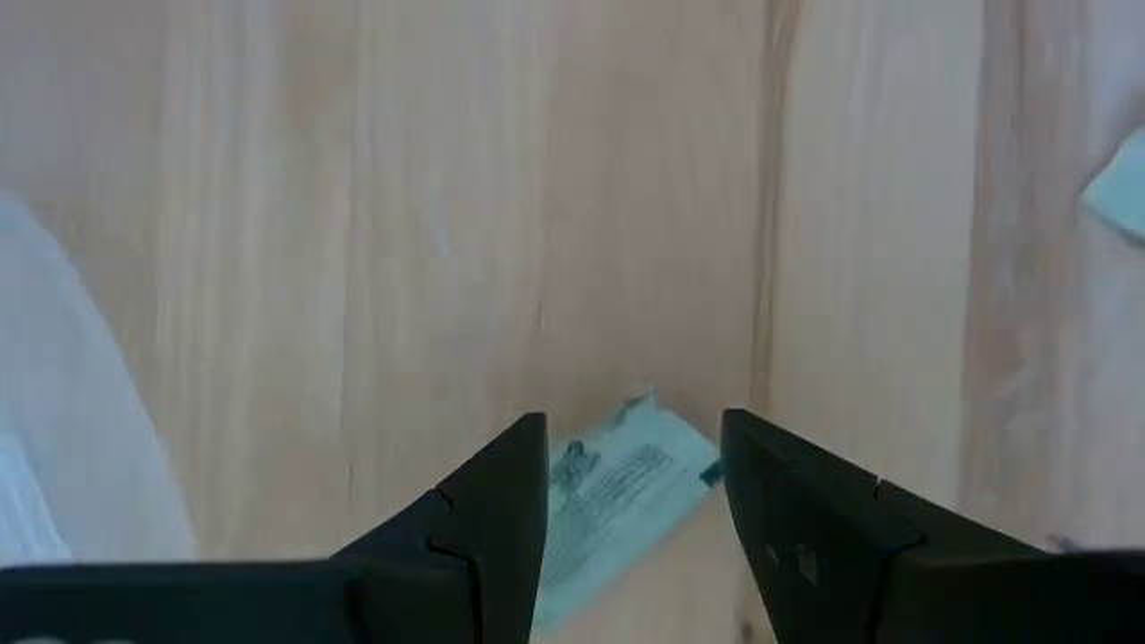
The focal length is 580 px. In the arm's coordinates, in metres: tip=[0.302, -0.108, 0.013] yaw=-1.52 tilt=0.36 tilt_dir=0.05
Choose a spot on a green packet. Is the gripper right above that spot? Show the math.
Green packet: at (634, 473)
Spot straight below the gripper: (623, 414)
Offset right in the image: about 0.002 m
Offset up in the image: about -0.013 m
Image right, in the arm's axes = (cos(yaw), sin(yaw)) = (cos(-1.52), sin(-1.52)) = (0.051, -0.999)
Image up, in the arm's axes = (-sin(yaw), cos(yaw)) = (0.999, 0.051)
Move = offset right * image right + offset up * image up = 0.002 * (0.051, -0.999) + (-0.013) * (0.999, 0.051) = (-0.013, -0.003) m
Goal = tip + move = (0.302, -0.108) + (-0.013, -0.003) = (0.289, -0.111) m
Distance to move = sqrt((-0.013)^2 + (-0.003)^2) = 0.013 m
Lined up (within 0.02 m)? 0.013 < 0.02, so yes
